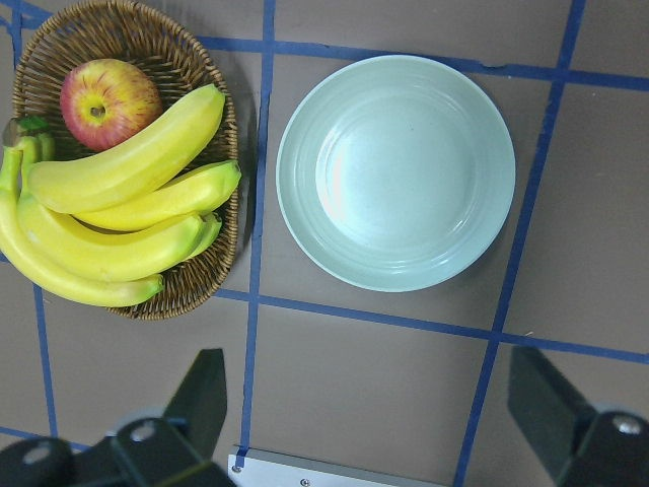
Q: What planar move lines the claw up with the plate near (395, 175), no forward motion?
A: 3.7 cm to the right / 4.3 cm up.
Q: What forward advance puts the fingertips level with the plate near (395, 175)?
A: About 26.5 cm.
